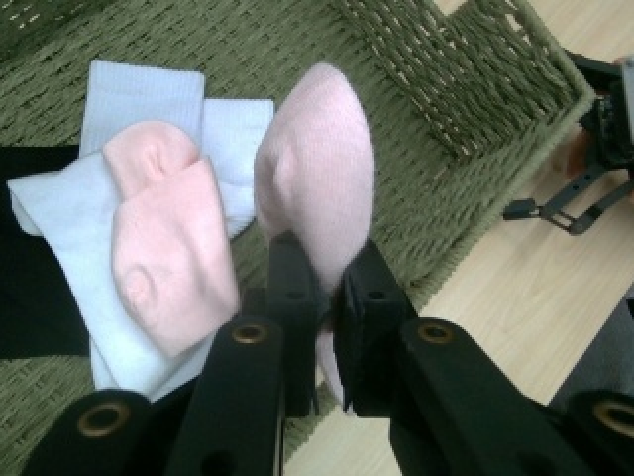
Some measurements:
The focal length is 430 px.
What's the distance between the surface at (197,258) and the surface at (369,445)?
18.6 centimeters
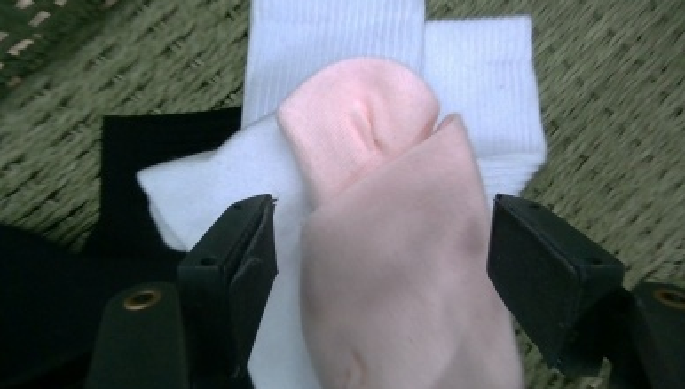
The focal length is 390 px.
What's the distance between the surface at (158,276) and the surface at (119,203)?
3.4 centimeters
